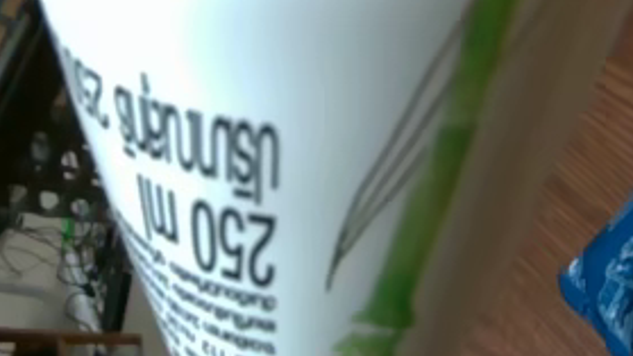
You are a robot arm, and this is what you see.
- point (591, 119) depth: 0.43 m
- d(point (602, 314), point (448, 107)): 0.34 m
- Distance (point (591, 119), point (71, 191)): 0.32 m
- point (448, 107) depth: 0.06 m
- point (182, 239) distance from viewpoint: 0.06 m
